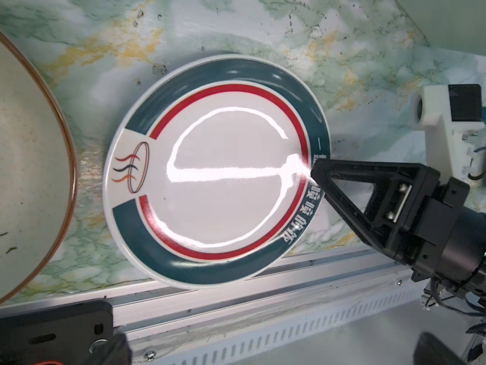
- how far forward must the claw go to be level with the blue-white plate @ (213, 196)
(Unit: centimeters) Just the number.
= 15.1
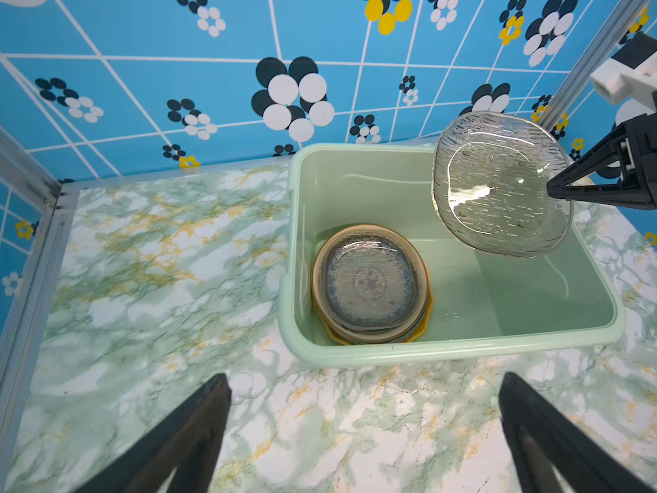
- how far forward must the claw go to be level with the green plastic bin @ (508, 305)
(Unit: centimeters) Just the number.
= 28.7
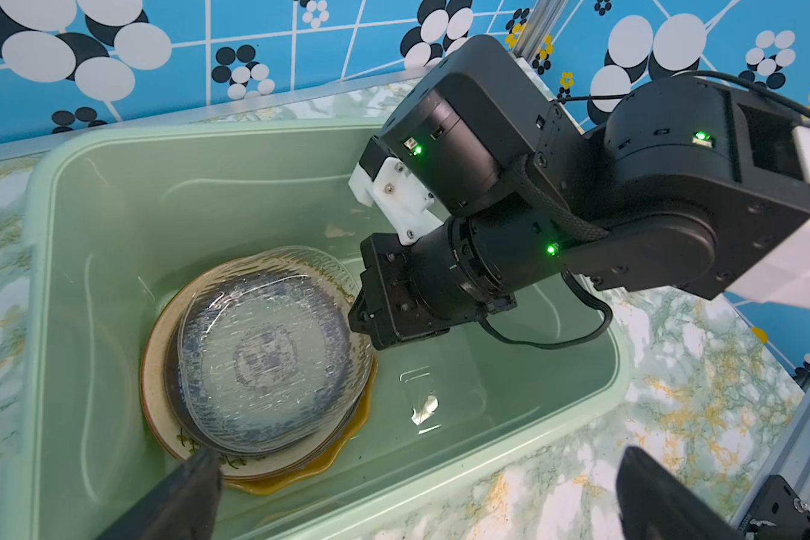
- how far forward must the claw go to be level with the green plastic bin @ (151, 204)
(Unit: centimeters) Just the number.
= 22.2
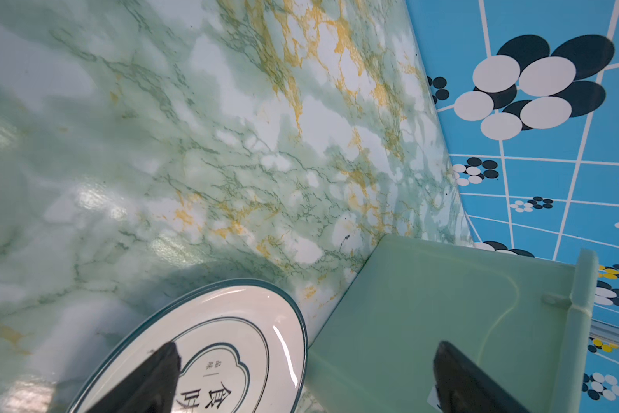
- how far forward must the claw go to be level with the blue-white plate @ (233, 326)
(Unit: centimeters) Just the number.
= 8.8
